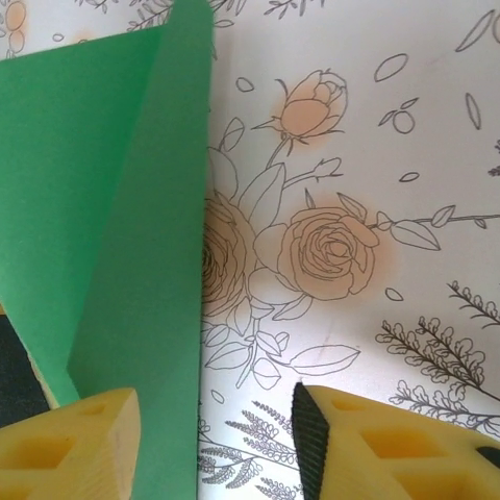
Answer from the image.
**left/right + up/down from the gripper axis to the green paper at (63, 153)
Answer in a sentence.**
Shift 36 millimeters to the left and 52 millimeters up.

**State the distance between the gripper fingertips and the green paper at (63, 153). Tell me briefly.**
About 68 millimeters from the green paper at (63, 153).

